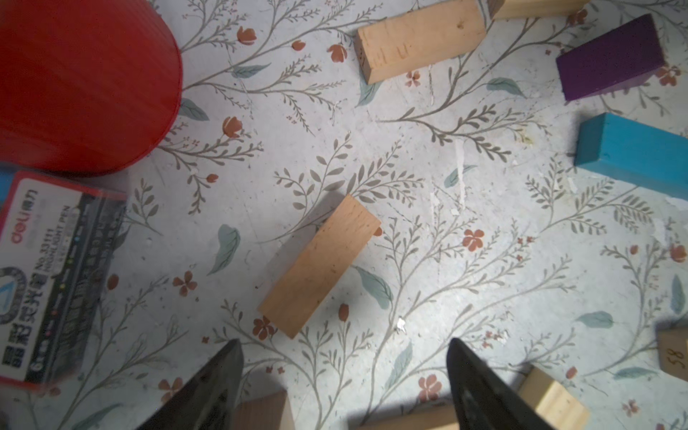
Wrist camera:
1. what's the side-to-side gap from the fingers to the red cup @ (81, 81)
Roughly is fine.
The horizontal offset in the image from the tool tip to the red cup @ (81, 81) is 10 centimeters left.
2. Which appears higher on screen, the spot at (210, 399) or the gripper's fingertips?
In the photo, the gripper's fingertips appear higher than the spot at (210, 399).
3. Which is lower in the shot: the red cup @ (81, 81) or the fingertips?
The fingertips are lower in the shot.
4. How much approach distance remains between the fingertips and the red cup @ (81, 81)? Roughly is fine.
The approach-axis offset between the TCP and the red cup @ (81, 81) is 4 centimeters.
